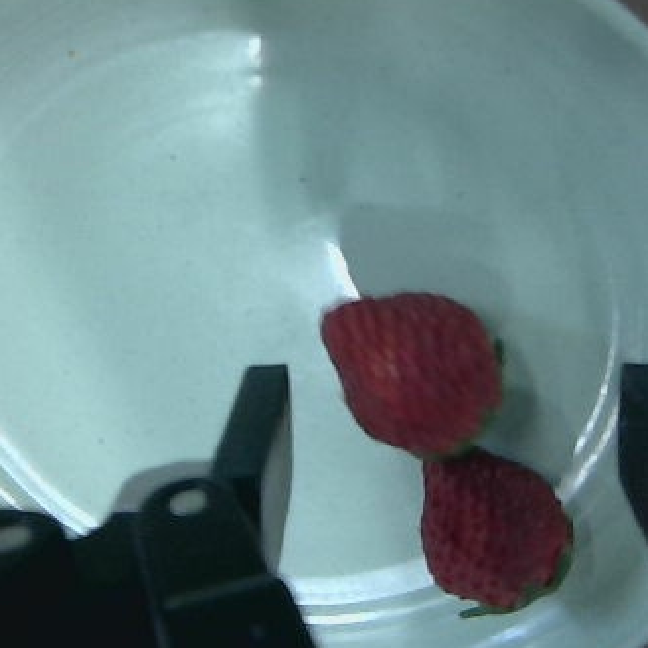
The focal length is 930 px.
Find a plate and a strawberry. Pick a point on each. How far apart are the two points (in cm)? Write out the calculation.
Plate: at (162, 113), depth ≈ 19.6 cm
Strawberry: at (417, 362), depth ≈ 19.4 cm
Gap in the image plane ≈ 7.5 cm
Depth gap = 19.6 − 19.4 = 0.2 cm
Straight-line distance = √(gap in the image plane² + depth gap²) = √(7.5² + 0.2²) = 7.5 cm
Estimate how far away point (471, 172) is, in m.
0.198
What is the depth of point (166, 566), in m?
0.096
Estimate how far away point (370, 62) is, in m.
0.188
